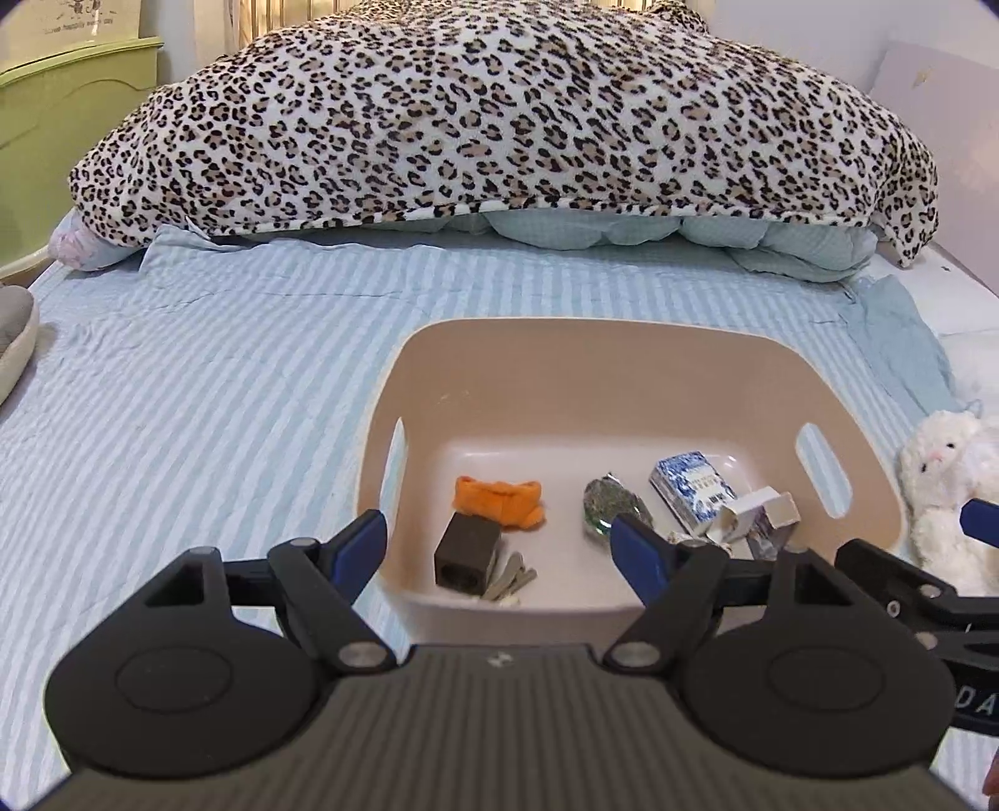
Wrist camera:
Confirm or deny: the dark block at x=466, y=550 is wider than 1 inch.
Yes

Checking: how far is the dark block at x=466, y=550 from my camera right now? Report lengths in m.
0.270 metres

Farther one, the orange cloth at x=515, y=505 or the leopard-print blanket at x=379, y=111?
The leopard-print blanket

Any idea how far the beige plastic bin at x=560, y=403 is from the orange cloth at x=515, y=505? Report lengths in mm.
90 millimetres

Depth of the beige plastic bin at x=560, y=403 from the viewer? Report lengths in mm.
350 millimetres

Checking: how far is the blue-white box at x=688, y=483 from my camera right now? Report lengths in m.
0.325 metres

